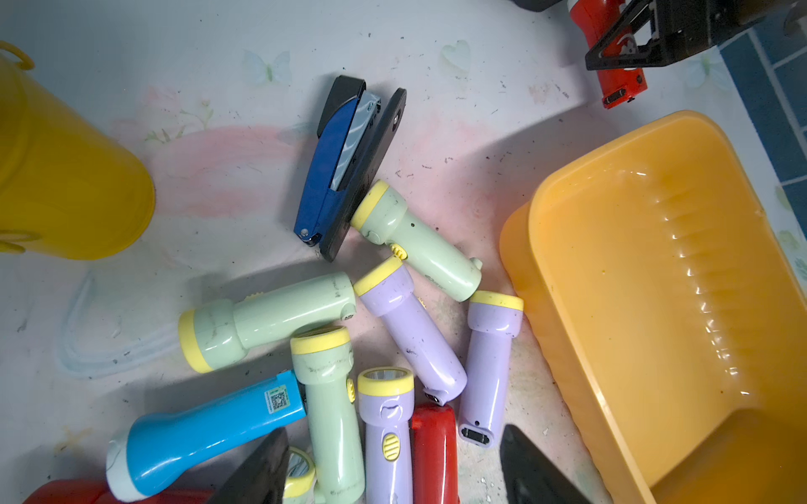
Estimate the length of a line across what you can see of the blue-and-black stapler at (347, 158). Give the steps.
Real size ≈ 14.0 cm
Edge pixels: (319, 246), (369, 91)
Size in pixels = sqrt((369 - 319)^2 + (246 - 91)^2) = 163 px
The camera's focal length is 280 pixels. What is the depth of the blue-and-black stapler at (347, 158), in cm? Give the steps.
Depth = focal length * real size / size in pixels = 280 * 14.0 / 163 = 24.0 cm
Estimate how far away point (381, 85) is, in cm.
28.1
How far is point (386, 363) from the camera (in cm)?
25.5
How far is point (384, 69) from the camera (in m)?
0.284
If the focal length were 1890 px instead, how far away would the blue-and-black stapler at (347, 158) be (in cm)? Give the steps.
Depth = focal length * real size / size in pixels = 1890 * 14.0 / 163 = 162.3 cm
